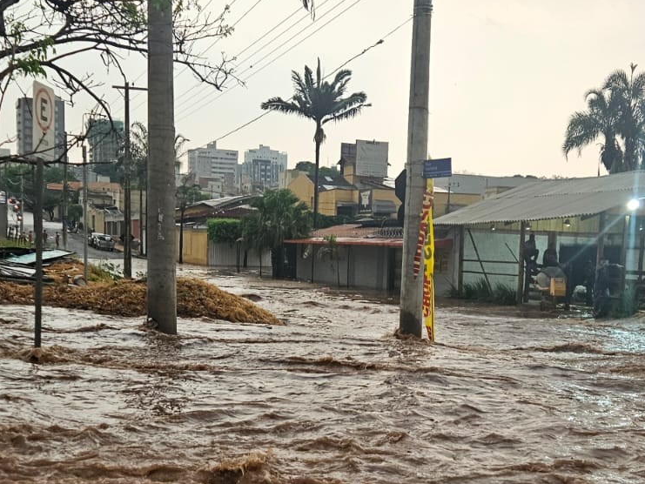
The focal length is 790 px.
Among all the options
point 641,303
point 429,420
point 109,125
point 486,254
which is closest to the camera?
point 429,420

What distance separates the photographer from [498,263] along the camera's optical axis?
24065mm

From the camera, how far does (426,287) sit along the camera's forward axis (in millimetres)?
11933

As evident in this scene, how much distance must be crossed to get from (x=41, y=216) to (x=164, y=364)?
208 centimetres

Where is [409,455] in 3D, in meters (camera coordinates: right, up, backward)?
(0.57, -1.39, -4.99)

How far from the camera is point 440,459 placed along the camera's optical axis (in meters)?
4.94

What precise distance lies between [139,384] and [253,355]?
2324mm

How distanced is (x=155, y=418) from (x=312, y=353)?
4.08 metres

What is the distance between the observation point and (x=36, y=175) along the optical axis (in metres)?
7.72

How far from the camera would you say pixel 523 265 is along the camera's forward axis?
21623 millimetres

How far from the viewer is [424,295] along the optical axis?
1186 centimetres

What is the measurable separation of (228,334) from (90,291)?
3.68 meters

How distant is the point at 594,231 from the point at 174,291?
52.6 ft

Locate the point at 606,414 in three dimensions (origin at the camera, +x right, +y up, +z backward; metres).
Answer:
(2.44, -1.49, -6.60)

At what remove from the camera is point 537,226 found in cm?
2608

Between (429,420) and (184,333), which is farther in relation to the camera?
(184,333)

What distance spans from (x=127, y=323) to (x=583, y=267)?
47.2ft

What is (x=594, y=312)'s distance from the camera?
18237 millimetres

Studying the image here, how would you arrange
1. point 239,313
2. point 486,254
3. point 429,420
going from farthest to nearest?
point 486,254
point 239,313
point 429,420

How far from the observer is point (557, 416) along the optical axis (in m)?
6.44

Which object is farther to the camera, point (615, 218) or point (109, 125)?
point (615, 218)

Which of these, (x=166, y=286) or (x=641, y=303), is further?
(x=641, y=303)

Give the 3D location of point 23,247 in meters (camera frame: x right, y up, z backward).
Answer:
(-7.61, -0.20, -20.51)
